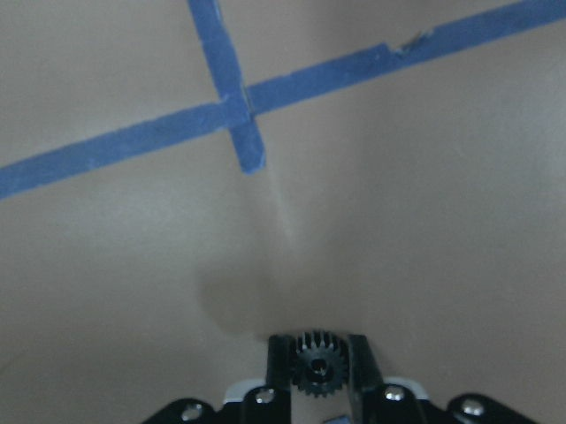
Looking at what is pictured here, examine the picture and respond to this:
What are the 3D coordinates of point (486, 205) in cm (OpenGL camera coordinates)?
(7.5, 0.3, -15.2)

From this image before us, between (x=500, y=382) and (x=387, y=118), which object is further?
(x=500, y=382)

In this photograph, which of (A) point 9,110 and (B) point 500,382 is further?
(B) point 500,382

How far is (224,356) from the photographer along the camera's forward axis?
0.507 feet

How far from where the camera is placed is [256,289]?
0.495 ft

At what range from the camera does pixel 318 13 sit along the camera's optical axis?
0.136m

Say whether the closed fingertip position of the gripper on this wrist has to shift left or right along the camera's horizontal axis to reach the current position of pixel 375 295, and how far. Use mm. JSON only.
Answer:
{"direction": "right", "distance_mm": 22}

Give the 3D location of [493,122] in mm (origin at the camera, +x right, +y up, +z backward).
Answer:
(75, 33, -147)

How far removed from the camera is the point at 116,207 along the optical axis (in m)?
0.142

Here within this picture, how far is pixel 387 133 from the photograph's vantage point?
0.145 m

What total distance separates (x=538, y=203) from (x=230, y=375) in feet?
0.436

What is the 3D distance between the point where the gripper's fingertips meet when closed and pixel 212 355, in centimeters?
4.0

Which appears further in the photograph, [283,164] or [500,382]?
[500,382]

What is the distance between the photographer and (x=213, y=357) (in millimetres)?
154

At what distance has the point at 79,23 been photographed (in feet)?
0.430

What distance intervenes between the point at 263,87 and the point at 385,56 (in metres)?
0.043

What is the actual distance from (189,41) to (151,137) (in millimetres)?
34

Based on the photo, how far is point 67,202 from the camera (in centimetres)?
14.1

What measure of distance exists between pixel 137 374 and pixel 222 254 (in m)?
0.056

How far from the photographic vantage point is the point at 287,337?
0.506ft

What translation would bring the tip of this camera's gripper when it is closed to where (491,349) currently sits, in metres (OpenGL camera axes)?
(0.069, 0.003, -0.002)

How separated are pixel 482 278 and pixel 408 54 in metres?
0.088

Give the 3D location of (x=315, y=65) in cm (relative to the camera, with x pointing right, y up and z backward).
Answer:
(1.0, 5.0, -13.9)

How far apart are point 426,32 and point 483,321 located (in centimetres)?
11.0
